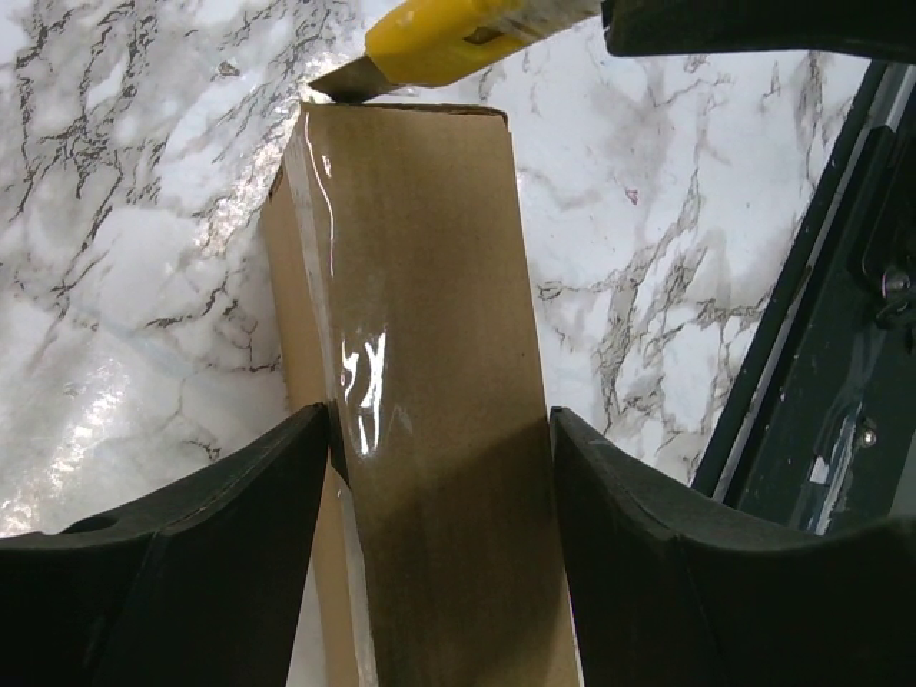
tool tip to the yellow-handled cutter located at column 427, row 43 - 9.0cm
